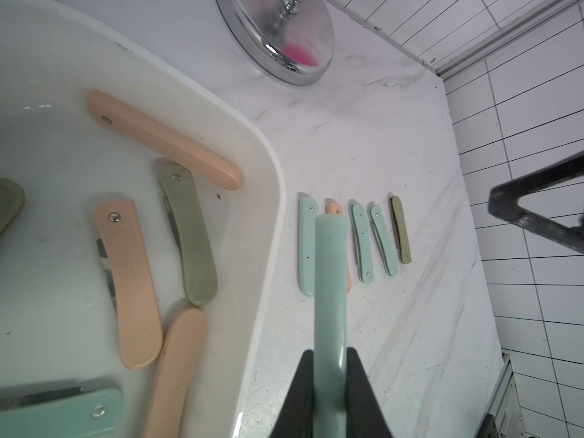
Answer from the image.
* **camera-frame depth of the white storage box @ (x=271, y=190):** 7.2 in
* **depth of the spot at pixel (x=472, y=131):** 24.2 in
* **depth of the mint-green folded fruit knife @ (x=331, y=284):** 3.0 in
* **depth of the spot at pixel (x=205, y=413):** 6.3 in
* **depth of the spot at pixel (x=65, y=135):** 6.5 in
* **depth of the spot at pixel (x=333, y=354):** 2.9 in
